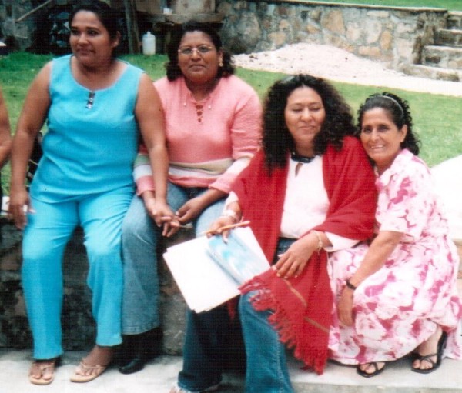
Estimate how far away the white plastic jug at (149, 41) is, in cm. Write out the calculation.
Edge pixels: (149, 30), (148, 55)
Real size ≈ 39.0 cm
Size in pixels = √((149 − 148)² + (55 − 30)²) = 25 px
Focal length ≈ 730 px
Distance = focal length × real size / size in pixels = 730 × 39.0 / 25 = 1138.8 cm
